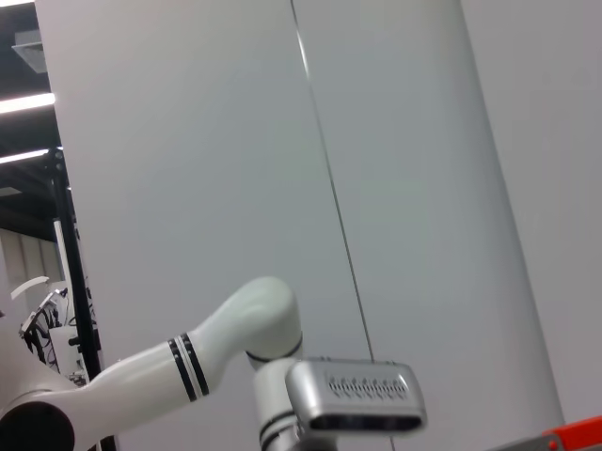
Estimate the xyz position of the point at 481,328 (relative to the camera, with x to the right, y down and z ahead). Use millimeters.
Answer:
(267, 153, 878)

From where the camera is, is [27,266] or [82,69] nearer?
[82,69]

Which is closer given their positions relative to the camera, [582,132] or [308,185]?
[582,132]

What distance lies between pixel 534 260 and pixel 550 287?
0.04 metres

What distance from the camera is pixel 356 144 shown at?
0.90 m

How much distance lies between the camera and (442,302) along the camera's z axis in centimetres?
87.9

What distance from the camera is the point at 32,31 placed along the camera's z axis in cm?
369.4

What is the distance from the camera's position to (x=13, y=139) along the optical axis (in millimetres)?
4153

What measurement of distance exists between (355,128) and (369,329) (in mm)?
316

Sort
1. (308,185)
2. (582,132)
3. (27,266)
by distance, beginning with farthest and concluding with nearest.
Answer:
1. (27,266)
2. (308,185)
3. (582,132)

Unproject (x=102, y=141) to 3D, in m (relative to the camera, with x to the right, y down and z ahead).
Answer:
(-0.320, -0.137, 0.897)

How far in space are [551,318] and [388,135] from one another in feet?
1.20

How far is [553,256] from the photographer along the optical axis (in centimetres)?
81.5

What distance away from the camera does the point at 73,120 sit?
2.959ft

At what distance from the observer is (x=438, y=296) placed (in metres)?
0.88

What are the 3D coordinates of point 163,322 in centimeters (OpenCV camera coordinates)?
(-21.7, 14.2, 86.5)

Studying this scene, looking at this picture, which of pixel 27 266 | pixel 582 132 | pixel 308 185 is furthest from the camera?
pixel 27 266

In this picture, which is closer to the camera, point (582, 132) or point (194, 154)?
point (582, 132)

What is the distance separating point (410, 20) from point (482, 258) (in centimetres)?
39.8

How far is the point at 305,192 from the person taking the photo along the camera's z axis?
89.0 cm

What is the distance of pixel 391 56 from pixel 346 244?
0.31 metres

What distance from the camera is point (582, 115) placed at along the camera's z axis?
75.2cm

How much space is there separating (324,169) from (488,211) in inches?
10.44
